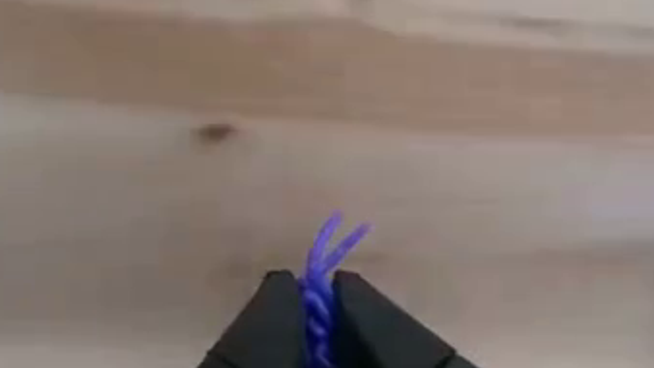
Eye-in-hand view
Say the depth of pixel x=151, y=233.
10.9 centimeters

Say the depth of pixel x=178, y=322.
11.3 centimeters

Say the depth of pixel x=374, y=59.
11.3 centimeters

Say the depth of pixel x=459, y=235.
12.3 centimeters

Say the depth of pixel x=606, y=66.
12.4 centimeters

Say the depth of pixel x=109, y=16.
10.1 centimeters

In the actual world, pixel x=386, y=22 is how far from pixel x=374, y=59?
0.7 centimeters

